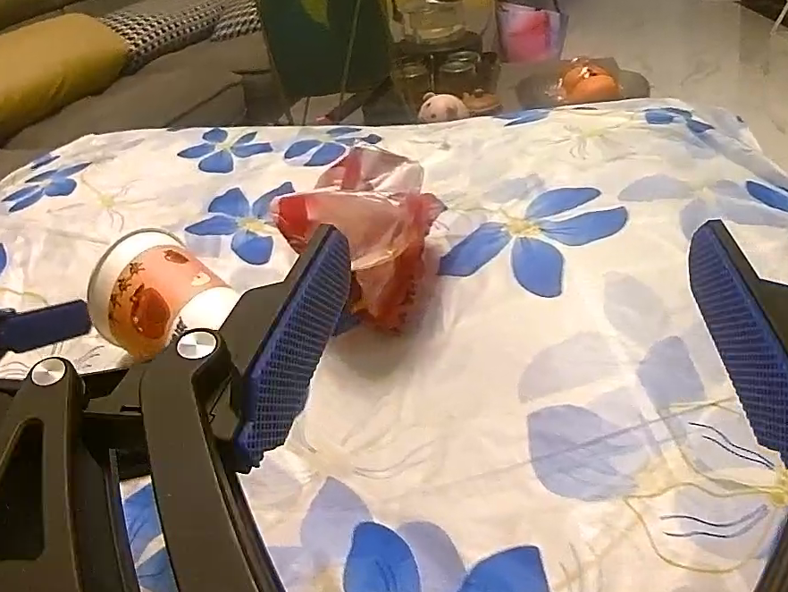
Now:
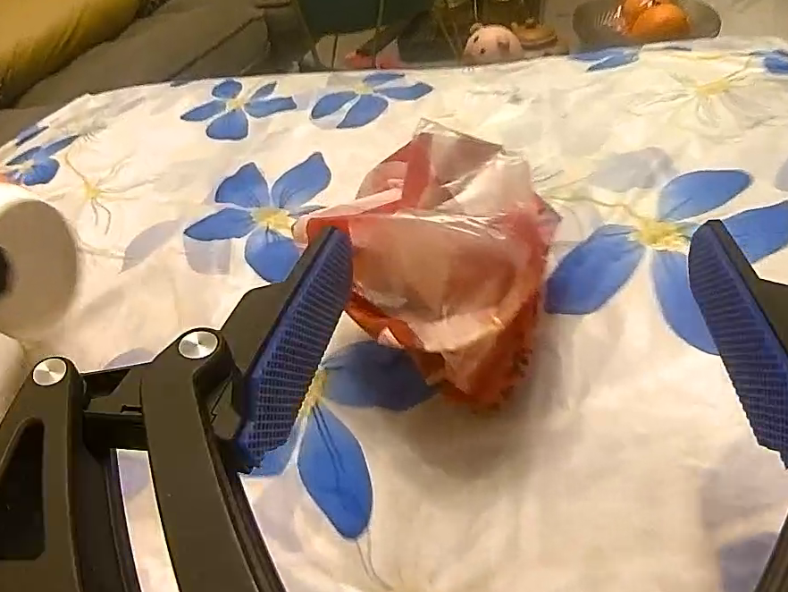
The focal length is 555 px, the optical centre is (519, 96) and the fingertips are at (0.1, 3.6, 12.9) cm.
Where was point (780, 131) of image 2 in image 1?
[636, 163]
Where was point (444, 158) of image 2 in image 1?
[370, 165]
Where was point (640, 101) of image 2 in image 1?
[534, 144]
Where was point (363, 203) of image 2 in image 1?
[316, 192]
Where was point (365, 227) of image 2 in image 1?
[313, 204]
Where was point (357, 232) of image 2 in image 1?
[310, 206]
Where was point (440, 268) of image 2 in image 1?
[358, 227]
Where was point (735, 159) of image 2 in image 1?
[592, 180]
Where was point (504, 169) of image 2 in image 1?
[407, 170]
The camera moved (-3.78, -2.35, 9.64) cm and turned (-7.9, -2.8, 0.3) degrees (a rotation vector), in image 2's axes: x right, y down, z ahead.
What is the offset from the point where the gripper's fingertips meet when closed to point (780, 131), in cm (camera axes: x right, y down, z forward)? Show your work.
In image 1: (636, 163)
Lens distortion: too large to triangulate
Depth ~ 25.9 cm
Right of the camera ~ 13.3 cm
Down from the camera ~ 1.8 cm
Offset = (right, down, depth) - fingertips = (13.3, 1.8, 25.9) - (0.1, 3.6, 12.9) = (13.2, -1.8, 13.0) cm
Between the fingers? no
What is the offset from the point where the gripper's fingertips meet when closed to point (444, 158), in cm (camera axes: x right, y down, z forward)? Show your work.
In image 1: (370, 165)
Lens distortion: small
With the camera's turn undone = (370, 165) rotated by (7.9, 2.8, -0.3) degrees = (400, 88)
Shift in y = 88 - 158 = -70 px
Pixels from centre = 88 - 96 = -8 px
Depth = (focal length * move down - pixels from centre * move ahead) / shift = (555 * (-2.35) - (-8) * 9.64) / (-70) = (-1304.25 - (-77.12)) / (-70) = -1227.13 / (-70) = 17.5 cm
Right of the camera = (x - centre x) * depth / focal length = (444 - 519) * 17.5 / 555 = -2.4 cm
Down from the camera = (y - centre y) * depth / focal length = (158 - 96) * 17.5 / 555 = 2.0 cm
Offset = (right, down, depth) - fingertips = (-2.4, 2.0, 17.5) - (0.1, 3.6, 12.9) = (-2.5, -1.6, 4.6) cm
Between the fingers? no
